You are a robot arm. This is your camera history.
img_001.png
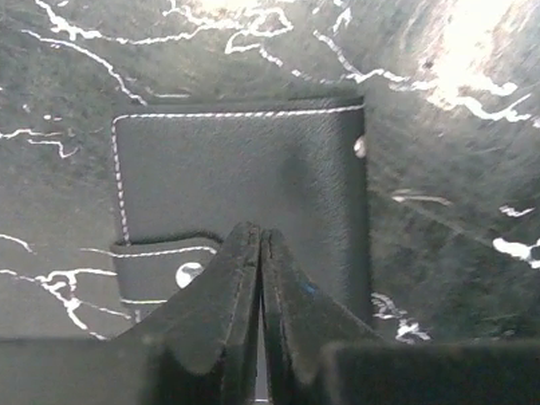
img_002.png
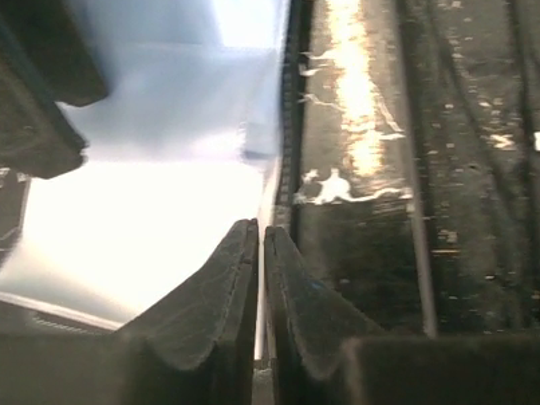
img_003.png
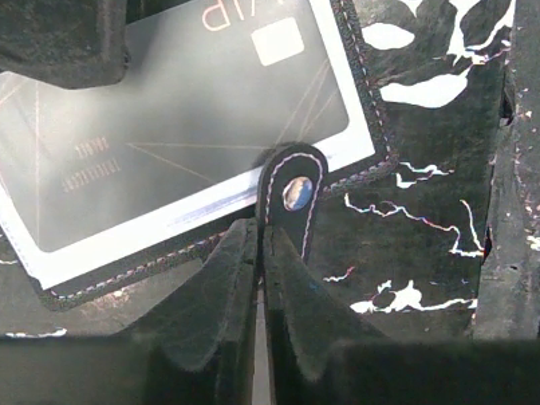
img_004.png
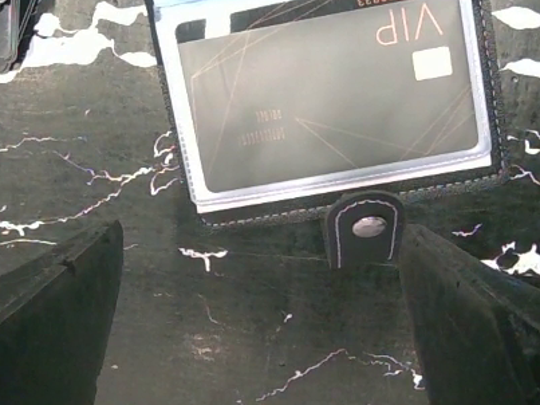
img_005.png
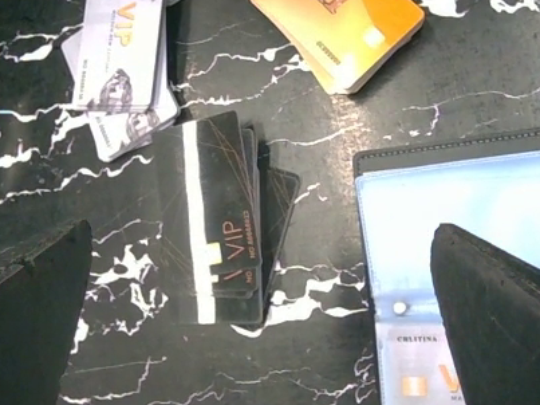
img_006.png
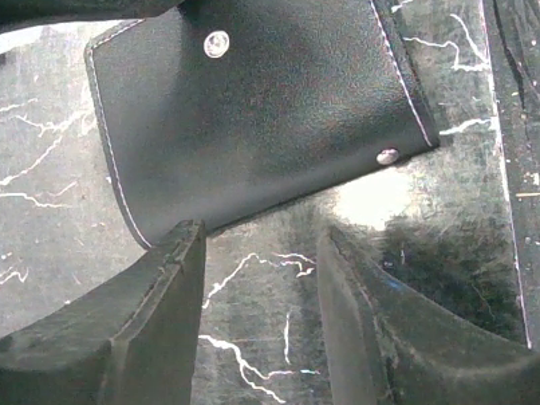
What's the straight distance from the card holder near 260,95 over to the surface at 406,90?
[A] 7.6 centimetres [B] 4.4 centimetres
B
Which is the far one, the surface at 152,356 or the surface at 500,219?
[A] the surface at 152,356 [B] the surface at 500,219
B
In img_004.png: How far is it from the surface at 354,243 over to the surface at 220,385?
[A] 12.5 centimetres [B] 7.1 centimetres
B
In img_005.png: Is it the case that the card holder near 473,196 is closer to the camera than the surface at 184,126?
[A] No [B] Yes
B
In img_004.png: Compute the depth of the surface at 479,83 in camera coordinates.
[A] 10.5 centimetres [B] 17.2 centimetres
B
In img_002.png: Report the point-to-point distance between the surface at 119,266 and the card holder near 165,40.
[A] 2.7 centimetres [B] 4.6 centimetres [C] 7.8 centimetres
C
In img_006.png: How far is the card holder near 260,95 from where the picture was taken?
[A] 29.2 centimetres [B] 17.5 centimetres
B
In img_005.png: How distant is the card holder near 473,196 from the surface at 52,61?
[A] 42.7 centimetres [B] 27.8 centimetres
B
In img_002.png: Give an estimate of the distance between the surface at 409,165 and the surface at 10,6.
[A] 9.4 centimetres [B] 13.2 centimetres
B
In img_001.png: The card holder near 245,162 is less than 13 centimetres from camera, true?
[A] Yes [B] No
B
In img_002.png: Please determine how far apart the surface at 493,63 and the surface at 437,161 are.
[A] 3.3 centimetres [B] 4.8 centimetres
A
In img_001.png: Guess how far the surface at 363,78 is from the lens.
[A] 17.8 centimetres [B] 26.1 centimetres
A
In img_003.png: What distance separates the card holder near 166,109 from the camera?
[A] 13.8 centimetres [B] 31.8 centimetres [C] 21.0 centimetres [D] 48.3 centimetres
A
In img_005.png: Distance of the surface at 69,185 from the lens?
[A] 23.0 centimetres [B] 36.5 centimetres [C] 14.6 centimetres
B
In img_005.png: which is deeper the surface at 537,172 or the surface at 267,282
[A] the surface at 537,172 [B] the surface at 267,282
B
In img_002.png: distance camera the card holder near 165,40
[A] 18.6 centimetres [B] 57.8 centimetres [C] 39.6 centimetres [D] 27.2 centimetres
A
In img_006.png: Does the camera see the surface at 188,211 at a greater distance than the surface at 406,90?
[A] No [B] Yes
B
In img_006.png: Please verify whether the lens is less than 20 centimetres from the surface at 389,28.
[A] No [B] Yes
B
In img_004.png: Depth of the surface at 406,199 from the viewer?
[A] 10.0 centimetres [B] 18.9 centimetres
B
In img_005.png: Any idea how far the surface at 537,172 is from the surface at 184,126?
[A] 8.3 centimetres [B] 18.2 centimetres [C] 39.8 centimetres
B
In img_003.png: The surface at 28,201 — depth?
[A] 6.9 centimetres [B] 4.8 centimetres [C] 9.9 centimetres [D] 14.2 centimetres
D
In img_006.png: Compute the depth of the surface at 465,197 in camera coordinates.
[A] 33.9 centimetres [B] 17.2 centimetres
B
